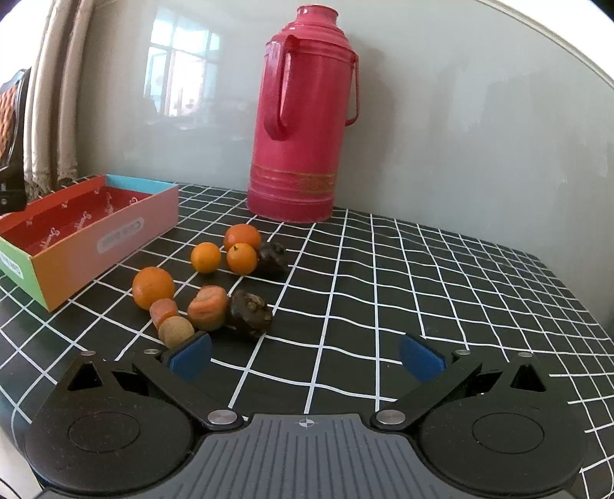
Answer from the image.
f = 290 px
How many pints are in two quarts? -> There are four pints in two quarts.
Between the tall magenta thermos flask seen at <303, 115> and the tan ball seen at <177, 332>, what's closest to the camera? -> The tan ball
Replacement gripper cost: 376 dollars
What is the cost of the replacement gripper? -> 376 dollars
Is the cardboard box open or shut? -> The box is open at the top.
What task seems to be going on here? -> The gripper seems to be about to pick up the small round items, perhaps to put them in the box.
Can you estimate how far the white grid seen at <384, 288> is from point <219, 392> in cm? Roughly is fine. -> 21cm
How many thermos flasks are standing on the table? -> There is one thermos flask on the table.
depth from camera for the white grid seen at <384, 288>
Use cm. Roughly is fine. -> 31cm
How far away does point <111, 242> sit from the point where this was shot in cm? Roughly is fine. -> 25cm
